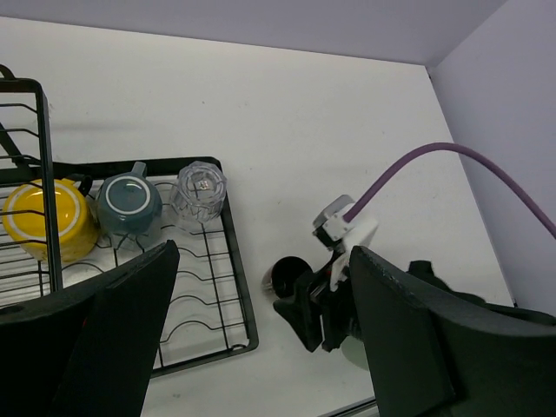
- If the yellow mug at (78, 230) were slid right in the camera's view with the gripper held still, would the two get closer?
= yes
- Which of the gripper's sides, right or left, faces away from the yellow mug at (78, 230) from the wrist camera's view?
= right
